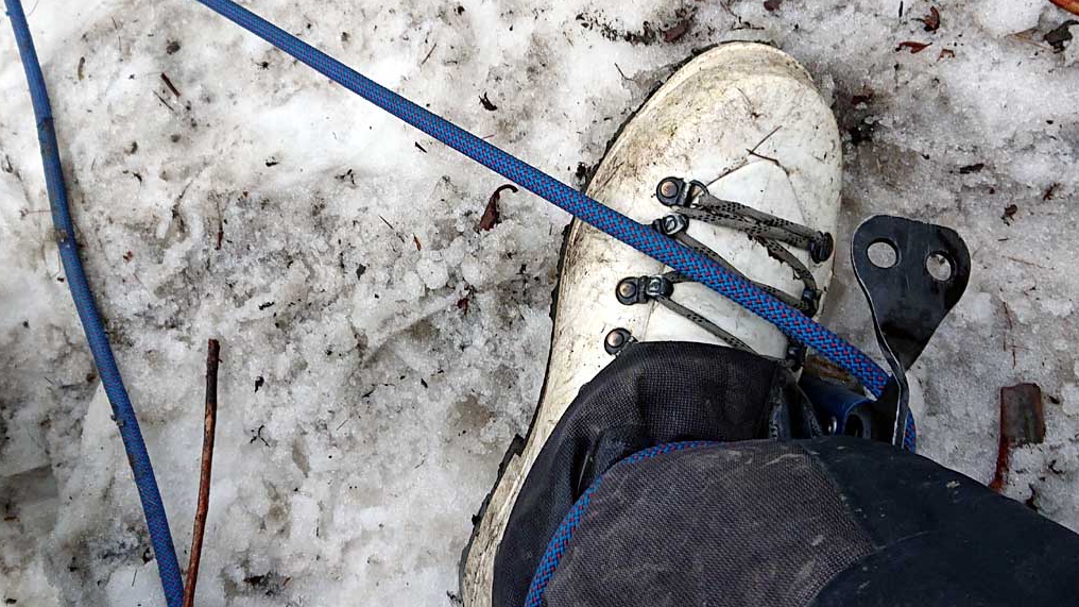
What width must the gripper clear to close on the white mountaineering boot @ [630, 293] (centimeters)? Roughly is fine. Number only.
Answer: 11
Give me the longest visible dimension of the white mountaineering boot @ [630, 293]. (Unit: centimeters) Roughly is fine. Number only.
Answer: 28
What distance is the white mountaineering boot @ [630, 293] from the camera at (centimeters)? Roughly is fine. Number only.
Answer: 48
